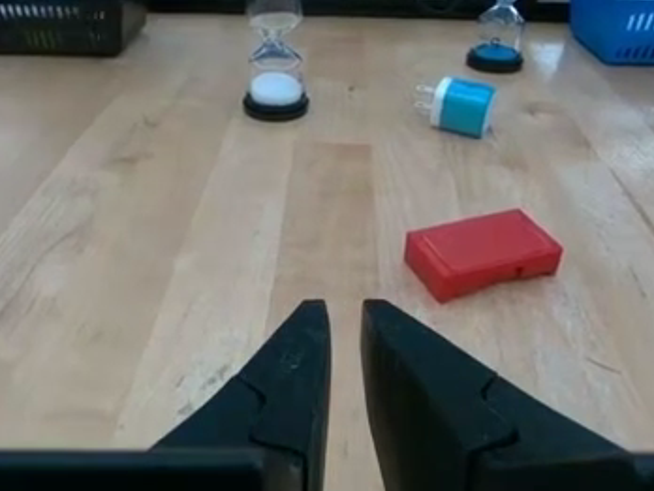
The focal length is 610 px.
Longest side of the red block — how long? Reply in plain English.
Looks like 2.5 inches.
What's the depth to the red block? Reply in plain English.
About 10.5 inches.
